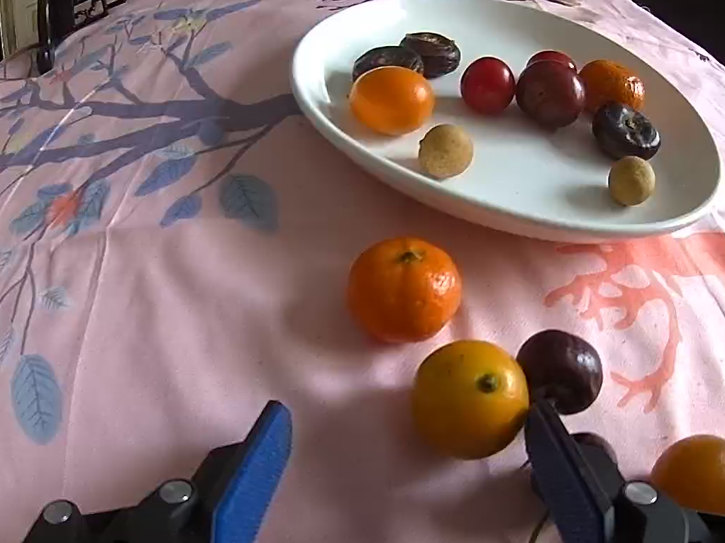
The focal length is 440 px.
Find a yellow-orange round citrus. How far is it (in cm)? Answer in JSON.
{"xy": [469, 399], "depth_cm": 11.2}
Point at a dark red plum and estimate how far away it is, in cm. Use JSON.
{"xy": [561, 371], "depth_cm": 12.9}
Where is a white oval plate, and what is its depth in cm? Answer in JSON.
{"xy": [677, 199], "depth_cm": 19.0}
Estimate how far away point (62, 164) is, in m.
0.197
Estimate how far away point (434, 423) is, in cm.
11.6
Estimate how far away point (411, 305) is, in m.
0.137
